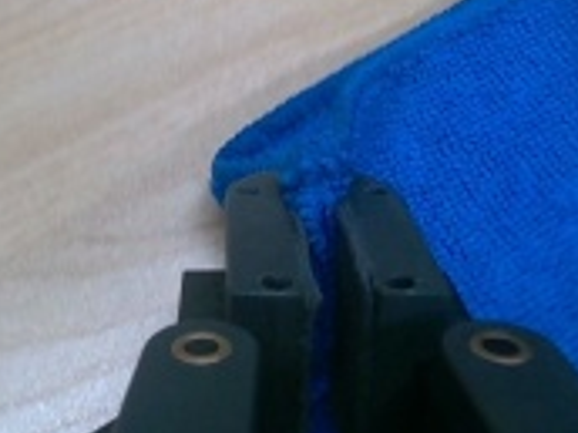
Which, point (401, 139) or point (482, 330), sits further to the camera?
point (401, 139)

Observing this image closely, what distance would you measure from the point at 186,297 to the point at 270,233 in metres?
0.01

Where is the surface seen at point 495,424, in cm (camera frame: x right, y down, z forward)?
(1.6, 1.7, 6.0)

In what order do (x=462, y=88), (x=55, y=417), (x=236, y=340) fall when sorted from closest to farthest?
(x=236, y=340) < (x=55, y=417) < (x=462, y=88)

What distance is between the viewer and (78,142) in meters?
0.12

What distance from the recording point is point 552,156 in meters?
0.12

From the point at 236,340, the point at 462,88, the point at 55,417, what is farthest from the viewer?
the point at 462,88

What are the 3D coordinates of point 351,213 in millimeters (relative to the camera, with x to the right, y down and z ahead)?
(8, 0, 93)

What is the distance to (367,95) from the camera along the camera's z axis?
11.8 centimetres

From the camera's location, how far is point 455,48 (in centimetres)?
12.9

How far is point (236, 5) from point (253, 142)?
4.4 centimetres

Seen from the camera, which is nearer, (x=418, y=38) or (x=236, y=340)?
(x=236, y=340)

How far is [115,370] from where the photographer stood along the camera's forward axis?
109mm

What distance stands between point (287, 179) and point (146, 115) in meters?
0.04

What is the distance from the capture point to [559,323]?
107 mm

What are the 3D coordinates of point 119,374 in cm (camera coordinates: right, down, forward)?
(-2.6, 2.4, 10.9)

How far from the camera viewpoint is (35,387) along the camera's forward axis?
0.10 metres

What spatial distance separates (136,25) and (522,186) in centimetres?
7.5

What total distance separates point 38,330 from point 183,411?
0.06m

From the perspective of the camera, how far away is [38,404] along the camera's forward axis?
0.10m

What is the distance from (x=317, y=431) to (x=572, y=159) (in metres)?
0.07

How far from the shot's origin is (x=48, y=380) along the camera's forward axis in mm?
106

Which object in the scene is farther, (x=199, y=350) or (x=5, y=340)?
(x=5, y=340)
